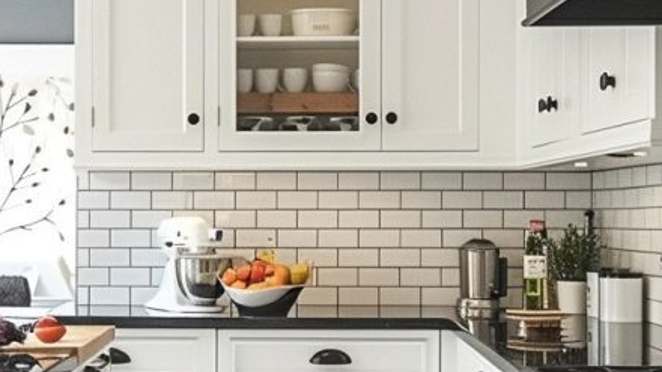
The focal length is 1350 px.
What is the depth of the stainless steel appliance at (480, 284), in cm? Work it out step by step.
Opposite edges: (481, 237), (482, 319)
True size ~ 26.3 cm
Apparent size = sqrt((482 - 481)**2 + (319 - 237)**2) = 82 px
Depth = focal length * true size / apparent size = 1350 * 26.3 / 82 = 433.0 cm
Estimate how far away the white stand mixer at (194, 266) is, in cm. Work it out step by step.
Opposite edges: (187, 213), (187, 314)
True size ~ 31.5 cm
Apparent size = 314 - 213 = 101 px
Depth = focal length * true size / apparent size = 1350 * 31.5 / 101 = 421.0 cm
